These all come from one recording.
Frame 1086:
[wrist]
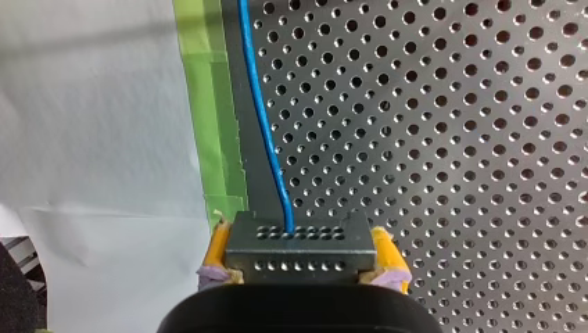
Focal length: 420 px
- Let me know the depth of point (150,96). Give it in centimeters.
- Roughly 37.1 centimetres.
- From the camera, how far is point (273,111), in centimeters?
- Close to 34.2 centimetres.
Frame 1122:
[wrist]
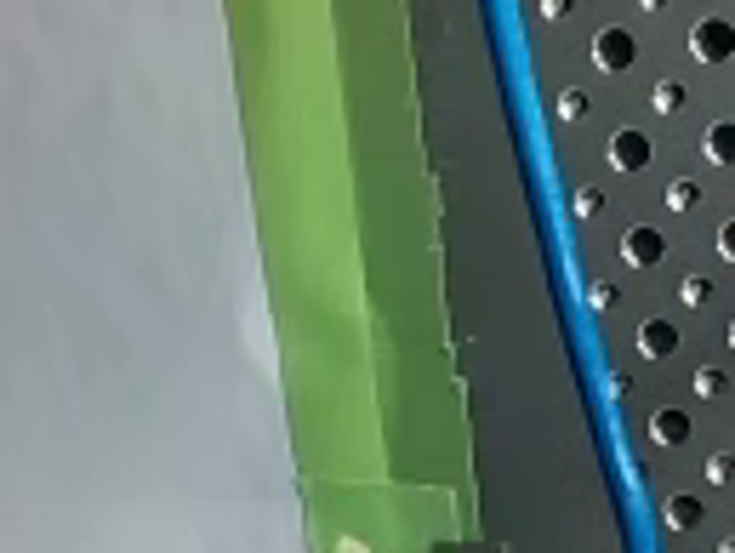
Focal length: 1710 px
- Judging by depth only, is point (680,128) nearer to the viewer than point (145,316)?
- yes
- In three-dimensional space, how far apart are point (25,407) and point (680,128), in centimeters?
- Close to 18.4 centimetres.
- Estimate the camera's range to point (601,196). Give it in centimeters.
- Depth: 35.0 centimetres.
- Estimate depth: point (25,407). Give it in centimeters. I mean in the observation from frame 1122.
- It's about 43.4 centimetres away.
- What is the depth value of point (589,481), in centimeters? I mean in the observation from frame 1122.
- Roughly 36.8 centimetres from the viewpoint.
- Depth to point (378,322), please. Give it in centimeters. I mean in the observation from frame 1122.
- 37.7 centimetres from the camera.
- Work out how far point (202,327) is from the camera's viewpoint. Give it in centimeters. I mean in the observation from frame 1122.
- Looks like 39.9 centimetres.
